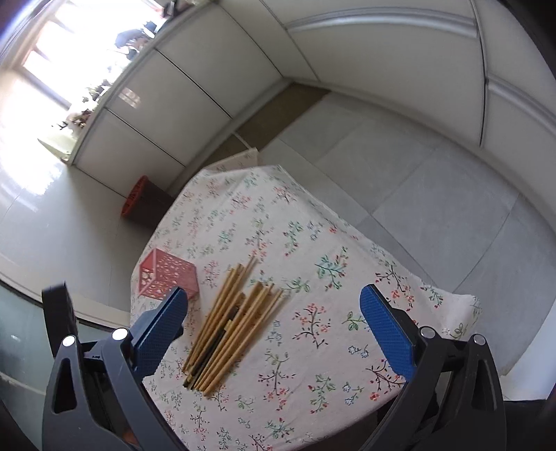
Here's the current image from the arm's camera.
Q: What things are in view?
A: Floral cloth, thin sticks, reddish-pink container, dark red object, pale cabinets, tiled floor, black gripper
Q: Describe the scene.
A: A floral cloth is spread over a surface in a room with pale cabinets and a grey tiled floor. A group of thin wooden-looking sticks and a small reddish-pink container sit on the cloth. Black gripper parts reach in from the bottom of the view.
Q: Is the point near (313, 347) more than 470 mm from where the picture was taken?
A: no
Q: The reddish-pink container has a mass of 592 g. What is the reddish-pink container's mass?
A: The reddish-pink container's mass is 592 g.
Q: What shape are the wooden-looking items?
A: They are long, thin and straight, like sticks.
